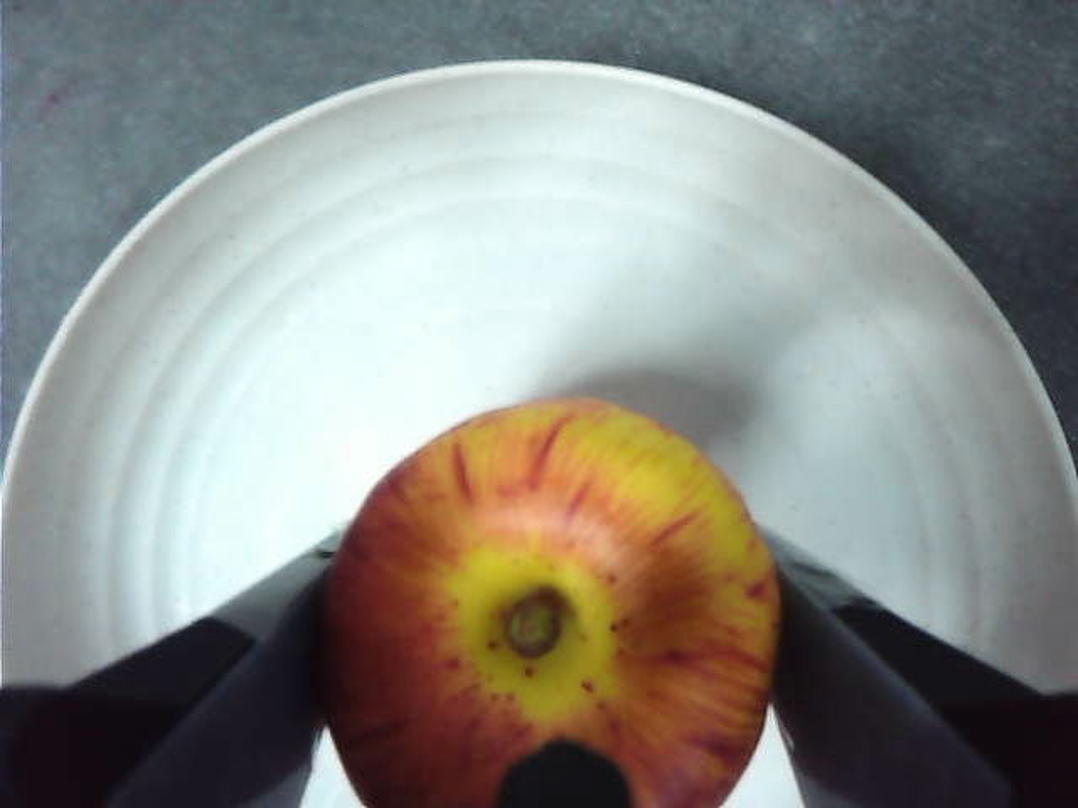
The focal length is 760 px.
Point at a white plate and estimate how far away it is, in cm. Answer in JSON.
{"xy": [443, 244], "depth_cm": 15.8}
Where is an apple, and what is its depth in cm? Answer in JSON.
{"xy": [556, 576], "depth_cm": 9.3}
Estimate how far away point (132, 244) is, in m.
0.144
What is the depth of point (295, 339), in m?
0.161
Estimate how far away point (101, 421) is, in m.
0.152
